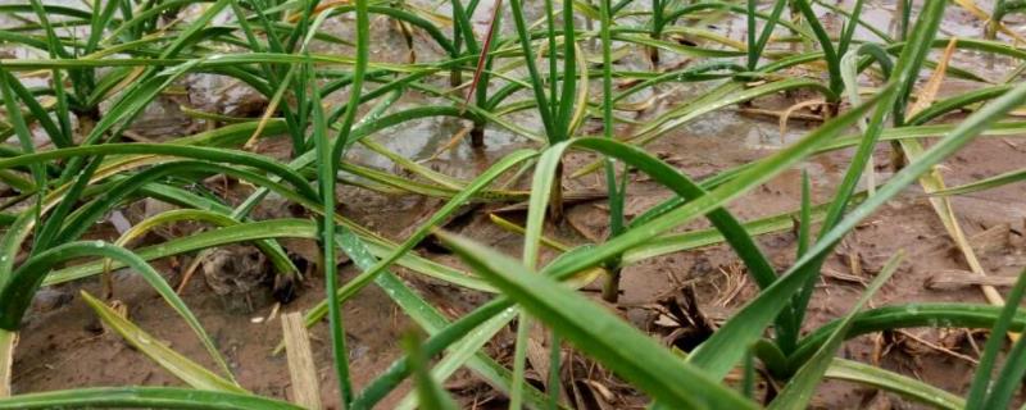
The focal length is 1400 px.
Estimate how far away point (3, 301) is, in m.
0.869
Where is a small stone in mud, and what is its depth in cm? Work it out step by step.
Pixel: (239, 277)
Edges: (212, 251), (267, 303)
Span in pixels = sqrt((267 - 212)**2 + (303 - 251)**2) = 76 px
Actual span ~ 5.1 cm
Distance = focal length * actual span / span in pixels = 1400 * 5.1 / 76 = 93.9 cm
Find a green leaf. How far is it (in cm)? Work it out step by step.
Pixel: (160, 351)
Edges: (80, 292), (244, 392)
Span in pixels = sqrt((244 - 80)**2 + (392 - 292)**2) = 192 px
Actual span ~ 11.7 cm
Distance = focal length * actual span / span in pixels = 1400 * 11.7 / 192 = 85.3 cm
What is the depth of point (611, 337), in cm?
53.5
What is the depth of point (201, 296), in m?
0.959
